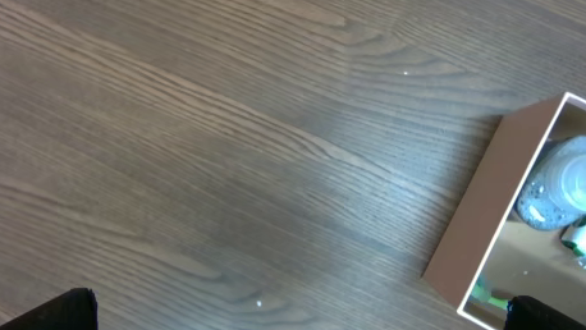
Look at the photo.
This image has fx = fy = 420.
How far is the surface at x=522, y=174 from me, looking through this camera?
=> 11.9 inches
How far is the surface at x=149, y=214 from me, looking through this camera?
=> 16.5 inches
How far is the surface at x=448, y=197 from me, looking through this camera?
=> 16.0 inches
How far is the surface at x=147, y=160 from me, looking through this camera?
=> 16.6 inches
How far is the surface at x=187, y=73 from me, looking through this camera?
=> 16.7 inches
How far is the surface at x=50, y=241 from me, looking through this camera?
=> 16.6 inches
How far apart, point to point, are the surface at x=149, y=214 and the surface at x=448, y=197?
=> 11.7 inches
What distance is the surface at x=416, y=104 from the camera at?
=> 16.2 inches
